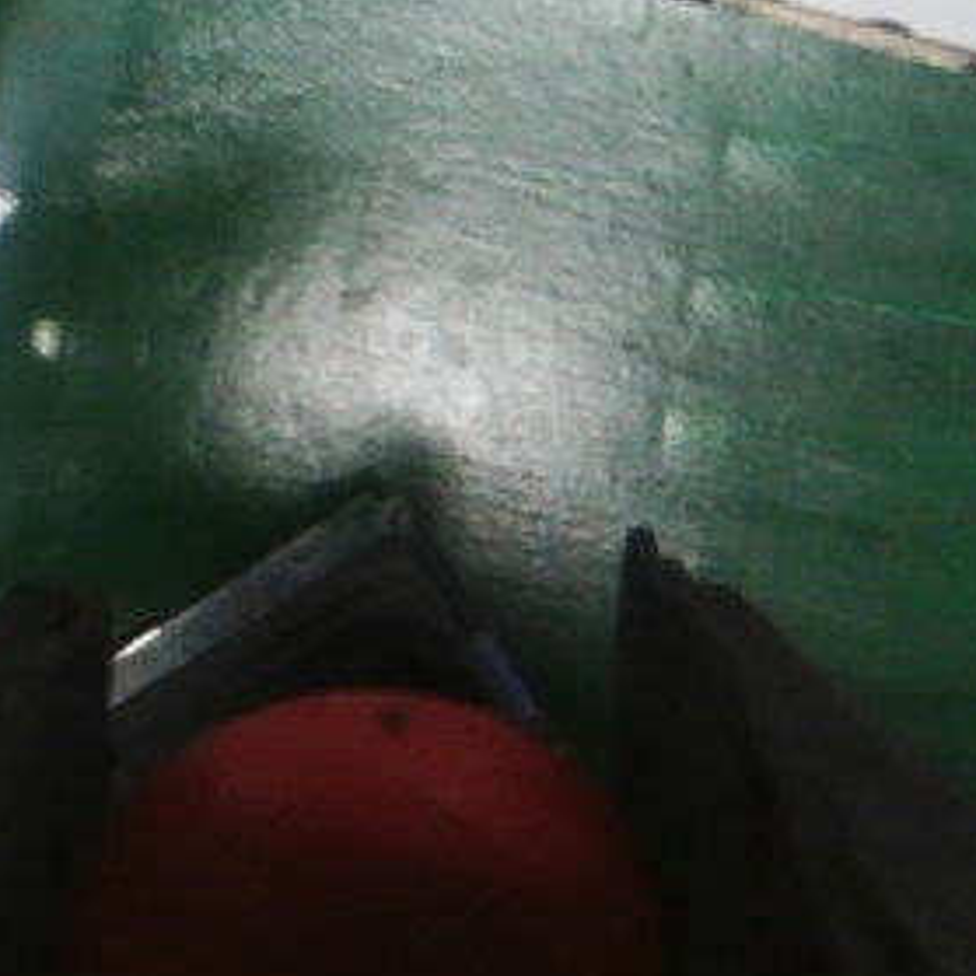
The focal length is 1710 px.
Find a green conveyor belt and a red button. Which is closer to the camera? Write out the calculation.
Green conveyor belt: at (883, 421), depth ≈ 18.4 cm
Red button: at (362, 946), depth ≈ 10.8 cm
Depths: 10.8 < 18.4
Closer to the camera: red button
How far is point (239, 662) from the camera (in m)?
0.171
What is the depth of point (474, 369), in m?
0.180
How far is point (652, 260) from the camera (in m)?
0.182
